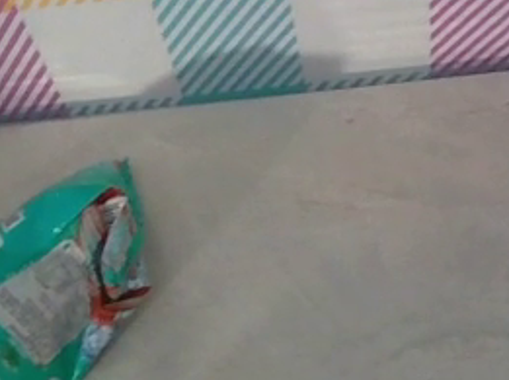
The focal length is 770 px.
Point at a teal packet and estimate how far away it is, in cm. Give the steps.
Position in the image: (38, 289)
Endpoints: (7, 219), (95, 360)
Span in the image = sqrt((95 - 7)**2 + (360 - 219)**2) = 166 px
True span ~ 9.0 cm
Distance = focal length * true span / span in the image = 770 * 9.0 / 166 = 41.7 cm
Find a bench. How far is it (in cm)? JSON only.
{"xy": [496, 318], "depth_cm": 39.3}
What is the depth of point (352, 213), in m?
0.449
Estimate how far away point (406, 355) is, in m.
0.387
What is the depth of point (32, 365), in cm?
38.0
